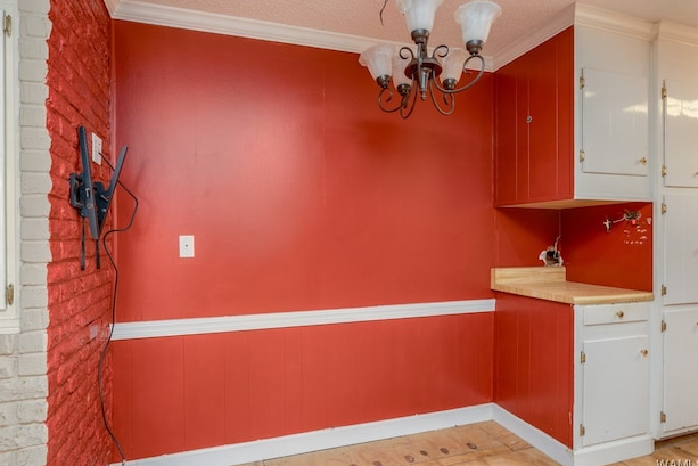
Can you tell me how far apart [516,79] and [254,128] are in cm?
162

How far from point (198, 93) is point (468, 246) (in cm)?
185

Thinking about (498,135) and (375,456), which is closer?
(375,456)

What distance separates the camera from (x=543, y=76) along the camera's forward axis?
2.23m

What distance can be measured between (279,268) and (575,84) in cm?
185

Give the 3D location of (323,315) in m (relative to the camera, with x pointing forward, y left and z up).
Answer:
(2.24, 0.15, -0.47)

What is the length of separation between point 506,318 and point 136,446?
87.7 inches

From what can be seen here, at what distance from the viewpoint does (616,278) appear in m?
2.35

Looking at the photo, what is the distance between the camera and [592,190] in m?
2.07

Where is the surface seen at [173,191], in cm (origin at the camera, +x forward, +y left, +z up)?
(200, 91, 21)

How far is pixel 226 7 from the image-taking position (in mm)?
1948

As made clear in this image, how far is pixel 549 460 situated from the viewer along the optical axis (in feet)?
7.01

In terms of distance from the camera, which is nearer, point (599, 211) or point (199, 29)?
point (199, 29)

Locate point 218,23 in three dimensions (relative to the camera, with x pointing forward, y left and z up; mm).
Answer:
(2027, 688, 1098)

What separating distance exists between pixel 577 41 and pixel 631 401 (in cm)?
195

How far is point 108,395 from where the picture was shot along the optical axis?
1880mm

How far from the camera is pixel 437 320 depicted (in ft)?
8.16

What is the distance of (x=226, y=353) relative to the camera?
6.80 ft

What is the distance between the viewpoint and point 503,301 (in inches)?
100

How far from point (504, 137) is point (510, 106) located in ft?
0.62
